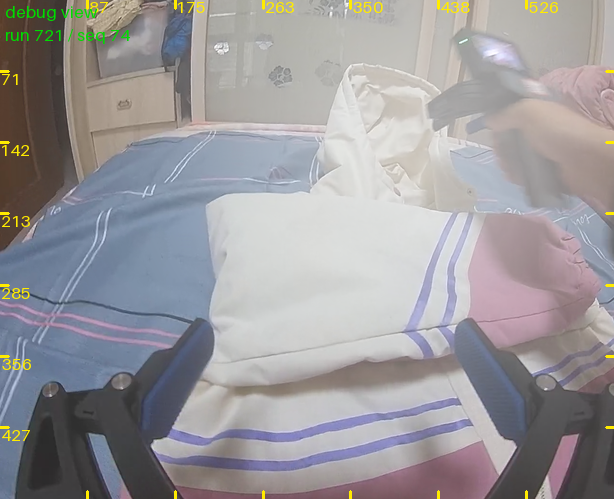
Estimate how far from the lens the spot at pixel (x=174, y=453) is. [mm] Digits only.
129

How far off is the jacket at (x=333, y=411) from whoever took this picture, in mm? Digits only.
178

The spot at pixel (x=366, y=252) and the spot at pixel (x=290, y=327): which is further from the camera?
spot at pixel (x=366, y=252)

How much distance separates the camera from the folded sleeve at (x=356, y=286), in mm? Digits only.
194

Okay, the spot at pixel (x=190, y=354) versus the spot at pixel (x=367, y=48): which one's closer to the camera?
spot at pixel (x=190, y=354)

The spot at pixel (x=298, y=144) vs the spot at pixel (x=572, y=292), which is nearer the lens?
spot at pixel (x=572, y=292)

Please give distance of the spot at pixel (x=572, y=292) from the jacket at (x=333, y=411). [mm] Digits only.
274

